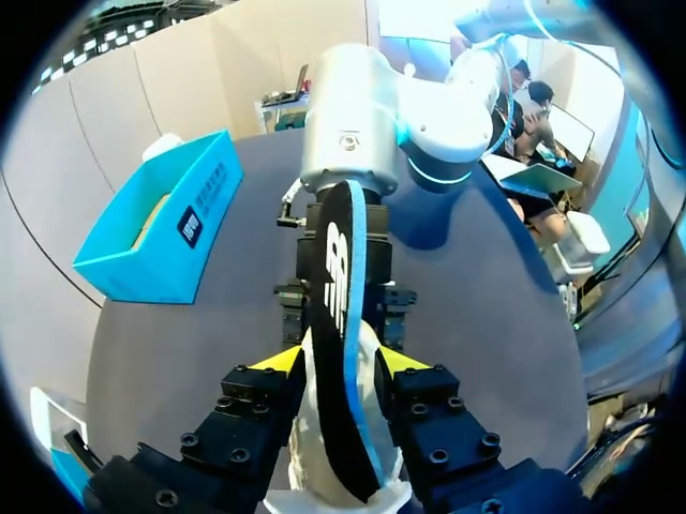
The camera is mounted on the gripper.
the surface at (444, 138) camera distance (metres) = 0.179
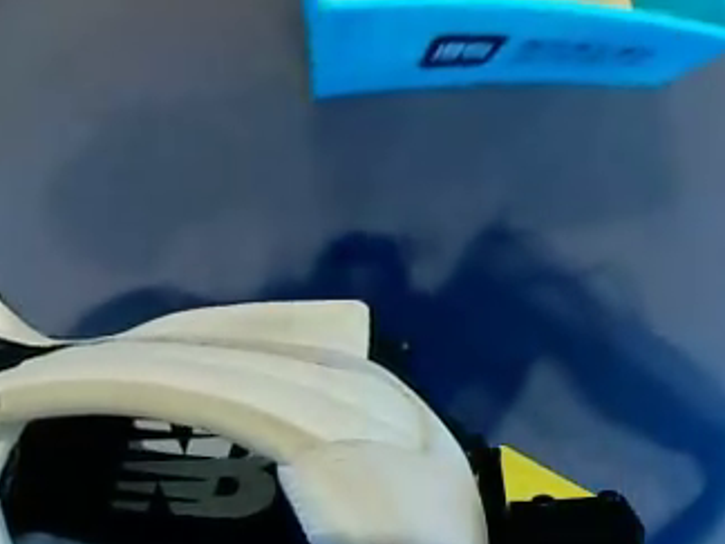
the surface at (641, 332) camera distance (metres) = 0.403
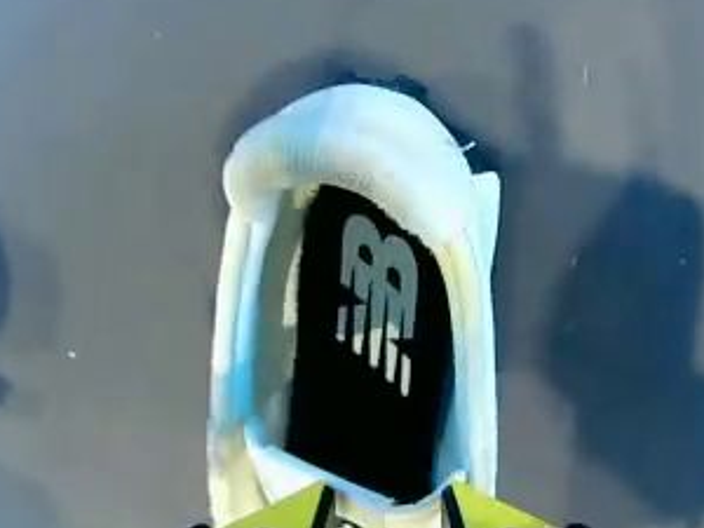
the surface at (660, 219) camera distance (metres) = 0.188
